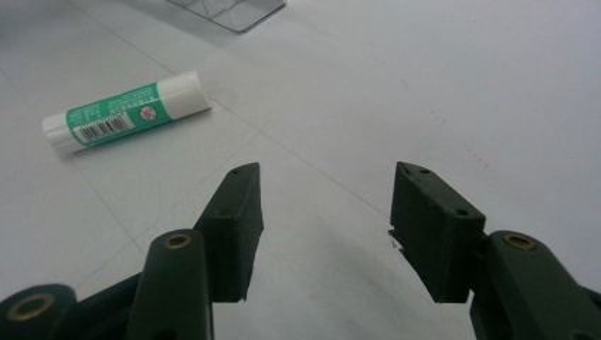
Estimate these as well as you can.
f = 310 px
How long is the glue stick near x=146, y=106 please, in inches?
Around 3.7 in long.
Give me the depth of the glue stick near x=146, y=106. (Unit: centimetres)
The camera is 18.6 cm from the glue stick near x=146, y=106.
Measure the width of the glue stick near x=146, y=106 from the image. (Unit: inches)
Maybe 0.9 in.
